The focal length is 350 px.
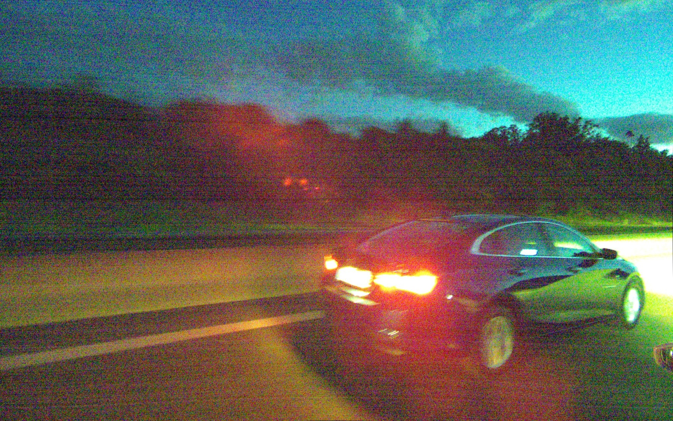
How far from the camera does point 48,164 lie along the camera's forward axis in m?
23.2

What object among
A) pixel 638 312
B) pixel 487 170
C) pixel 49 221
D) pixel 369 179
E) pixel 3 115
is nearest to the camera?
pixel 638 312

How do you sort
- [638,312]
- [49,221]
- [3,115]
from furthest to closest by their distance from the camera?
[3,115] → [49,221] → [638,312]

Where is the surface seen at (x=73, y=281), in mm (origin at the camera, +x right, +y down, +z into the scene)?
(-3519, 865, 4567)

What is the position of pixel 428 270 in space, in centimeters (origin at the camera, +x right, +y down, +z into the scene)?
(73, 45, 280)

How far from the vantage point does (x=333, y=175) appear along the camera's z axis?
39.7 metres

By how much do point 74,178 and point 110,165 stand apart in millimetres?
2278

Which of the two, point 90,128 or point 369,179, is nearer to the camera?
point 90,128

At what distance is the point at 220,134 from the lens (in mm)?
34211

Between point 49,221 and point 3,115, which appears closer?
point 49,221

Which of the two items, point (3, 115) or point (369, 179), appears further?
point (369, 179)

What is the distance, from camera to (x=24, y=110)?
2997 centimetres

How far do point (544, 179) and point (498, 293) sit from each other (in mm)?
69918

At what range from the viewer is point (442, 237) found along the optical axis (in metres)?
3.04

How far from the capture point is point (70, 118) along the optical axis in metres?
30.5

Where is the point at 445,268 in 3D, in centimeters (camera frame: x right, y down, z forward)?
(89, 45, 289)

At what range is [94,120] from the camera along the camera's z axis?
29559 mm

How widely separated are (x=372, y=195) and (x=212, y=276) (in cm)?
3634

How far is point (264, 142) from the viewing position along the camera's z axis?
127ft

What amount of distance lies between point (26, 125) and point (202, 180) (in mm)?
14574

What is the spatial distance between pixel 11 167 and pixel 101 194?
271 inches

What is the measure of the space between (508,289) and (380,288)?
142cm

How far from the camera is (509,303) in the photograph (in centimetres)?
323
